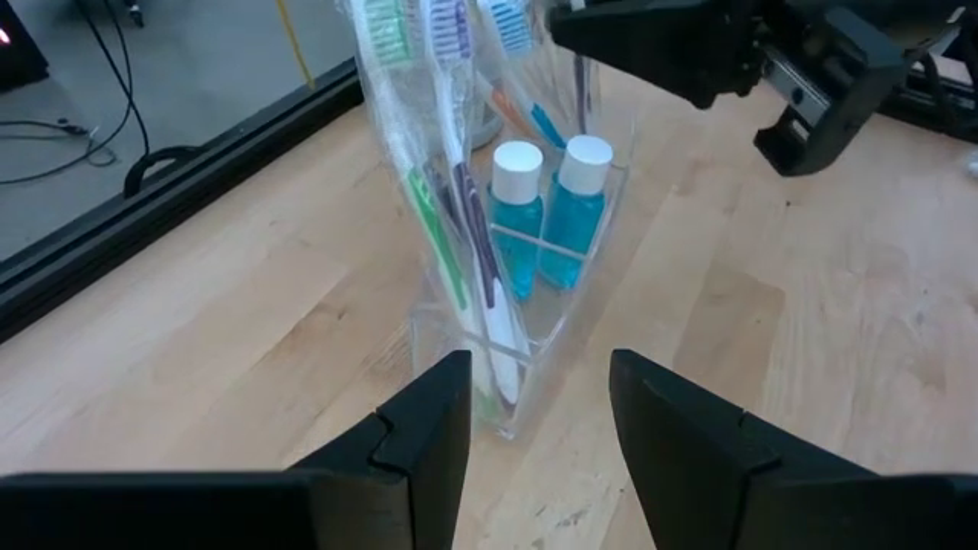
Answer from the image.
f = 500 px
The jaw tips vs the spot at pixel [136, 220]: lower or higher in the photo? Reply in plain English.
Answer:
The jaw tips are lower in the photo.
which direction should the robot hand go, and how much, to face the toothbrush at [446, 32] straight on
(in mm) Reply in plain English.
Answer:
The move is 27 mm to the left and 78 mm up.
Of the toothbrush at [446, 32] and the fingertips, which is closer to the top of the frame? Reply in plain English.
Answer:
The toothbrush at [446, 32] is closer to the top edge than the fingertips.
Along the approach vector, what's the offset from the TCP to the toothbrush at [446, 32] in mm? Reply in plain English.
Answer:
It's 95 mm.
